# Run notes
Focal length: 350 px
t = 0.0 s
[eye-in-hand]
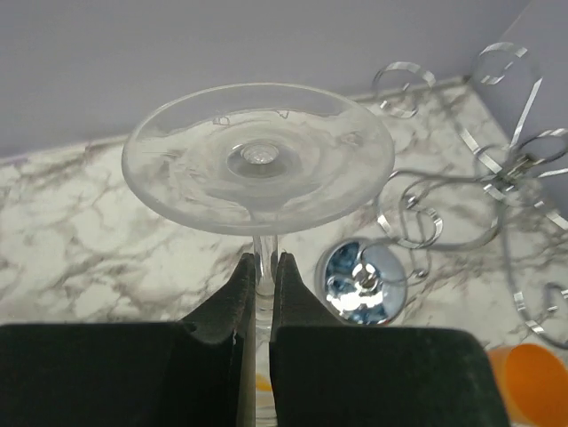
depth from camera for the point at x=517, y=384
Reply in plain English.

Maybe 416 mm.

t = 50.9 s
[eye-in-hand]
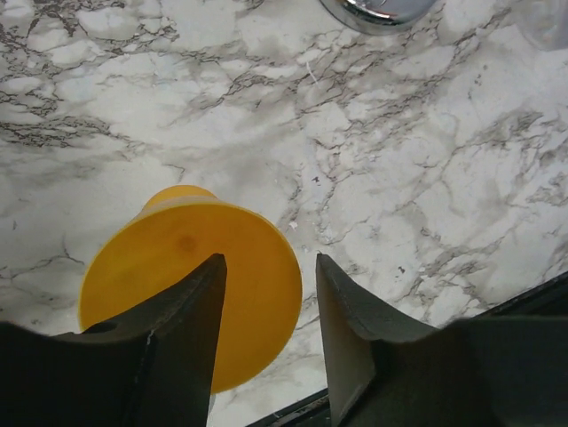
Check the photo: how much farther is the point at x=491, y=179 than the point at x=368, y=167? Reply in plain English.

My estimate is 51 mm.

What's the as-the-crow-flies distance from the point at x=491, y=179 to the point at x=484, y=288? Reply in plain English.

~129 mm

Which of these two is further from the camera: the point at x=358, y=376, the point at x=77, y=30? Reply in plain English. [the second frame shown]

The point at x=77, y=30.

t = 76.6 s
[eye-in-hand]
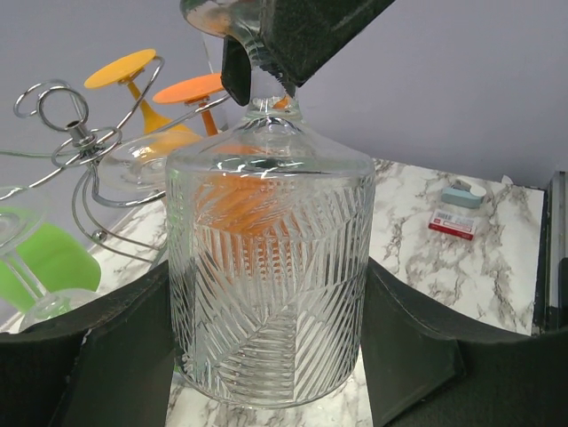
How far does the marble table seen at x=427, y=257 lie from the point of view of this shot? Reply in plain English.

Roughly 546 mm.

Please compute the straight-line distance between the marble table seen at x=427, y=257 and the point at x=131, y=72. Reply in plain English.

About 473 mm.

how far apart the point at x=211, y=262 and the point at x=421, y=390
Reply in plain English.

Close to 57 mm.

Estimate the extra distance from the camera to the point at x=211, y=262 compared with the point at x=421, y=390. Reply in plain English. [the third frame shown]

26 mm.

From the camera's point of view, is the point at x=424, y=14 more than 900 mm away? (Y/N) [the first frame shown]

N

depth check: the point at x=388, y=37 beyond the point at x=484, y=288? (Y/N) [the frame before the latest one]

N

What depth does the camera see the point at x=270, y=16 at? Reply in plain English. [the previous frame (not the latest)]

Looks like 291 mm.

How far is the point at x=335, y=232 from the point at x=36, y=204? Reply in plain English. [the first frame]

Looks like 465 mm.

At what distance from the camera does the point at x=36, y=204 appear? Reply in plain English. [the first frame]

Roughly 519 mm.

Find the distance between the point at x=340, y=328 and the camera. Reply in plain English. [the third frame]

103 mm, roughly.

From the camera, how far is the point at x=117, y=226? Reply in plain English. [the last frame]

Close to 701 mm.

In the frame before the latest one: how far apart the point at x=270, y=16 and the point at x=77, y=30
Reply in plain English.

Looks like 148 mm.

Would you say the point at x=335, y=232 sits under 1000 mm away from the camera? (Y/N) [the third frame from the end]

Y

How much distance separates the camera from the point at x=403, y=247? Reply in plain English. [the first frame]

The depth is 592 mm.

